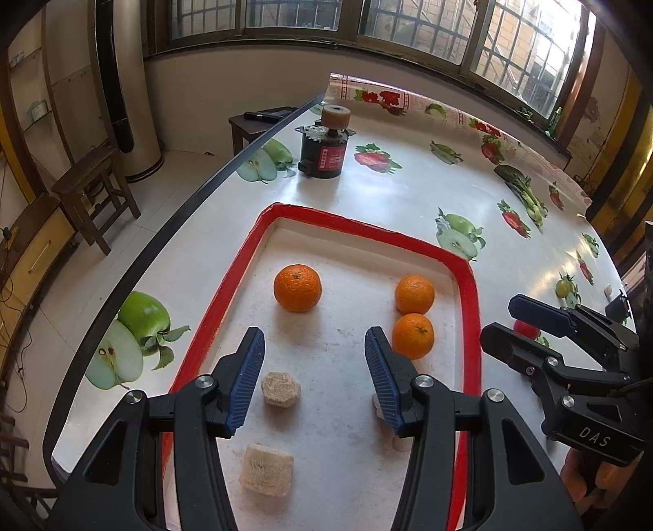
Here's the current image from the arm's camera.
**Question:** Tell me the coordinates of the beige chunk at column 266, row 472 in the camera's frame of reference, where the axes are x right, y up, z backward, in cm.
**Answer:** (-2.6, -11.5, -10.5)

